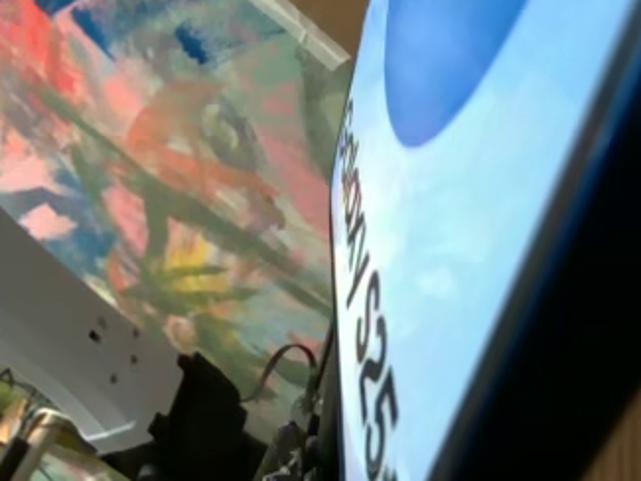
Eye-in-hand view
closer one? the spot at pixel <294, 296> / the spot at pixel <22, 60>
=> The spot at pixel <22, 60>.
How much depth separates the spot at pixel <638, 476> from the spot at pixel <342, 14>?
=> 48.7 cm.
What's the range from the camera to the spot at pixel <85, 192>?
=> 120.6 cm.
